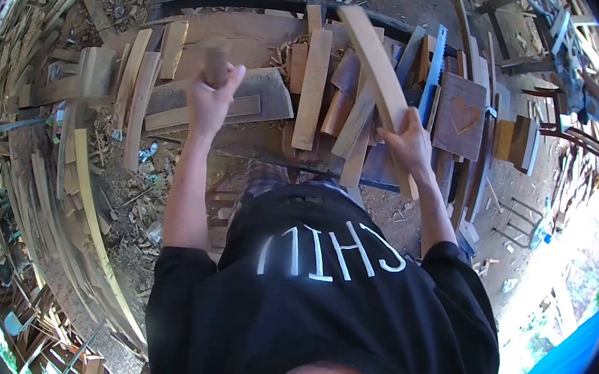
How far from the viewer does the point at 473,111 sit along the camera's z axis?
18.56 inches

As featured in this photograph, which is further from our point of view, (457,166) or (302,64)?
(457,166)

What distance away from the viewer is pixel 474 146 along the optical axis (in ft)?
1.60

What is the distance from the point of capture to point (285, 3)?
0.49m

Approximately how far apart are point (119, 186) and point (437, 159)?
6.422 feet

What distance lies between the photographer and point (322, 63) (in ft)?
1.58

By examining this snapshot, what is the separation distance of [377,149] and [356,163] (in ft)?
0.29

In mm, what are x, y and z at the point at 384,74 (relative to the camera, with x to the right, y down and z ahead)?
(158, -207, 357)

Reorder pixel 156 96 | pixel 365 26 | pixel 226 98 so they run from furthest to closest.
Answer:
pixel 156 96 → pixel 365 26 → pixel 226 98

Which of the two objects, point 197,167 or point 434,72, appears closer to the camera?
point 197,167

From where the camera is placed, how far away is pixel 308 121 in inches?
19.99

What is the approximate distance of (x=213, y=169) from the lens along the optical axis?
4.197 feet

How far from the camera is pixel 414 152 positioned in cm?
35.3

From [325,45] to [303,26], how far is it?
0.319 feet

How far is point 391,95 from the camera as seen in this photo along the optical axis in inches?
14.41

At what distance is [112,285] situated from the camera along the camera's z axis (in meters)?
1.60

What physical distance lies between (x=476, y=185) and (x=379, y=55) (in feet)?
1.71

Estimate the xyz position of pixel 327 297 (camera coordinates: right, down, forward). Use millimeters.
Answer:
(26, 102, 190)

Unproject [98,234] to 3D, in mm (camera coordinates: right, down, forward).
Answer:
(-1809, 454, 1380)

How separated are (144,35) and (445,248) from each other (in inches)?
35.97

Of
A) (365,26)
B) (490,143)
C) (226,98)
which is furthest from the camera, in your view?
(490,143)

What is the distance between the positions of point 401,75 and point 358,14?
0.23 metres

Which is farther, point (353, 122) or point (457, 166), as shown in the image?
point (457, 166)
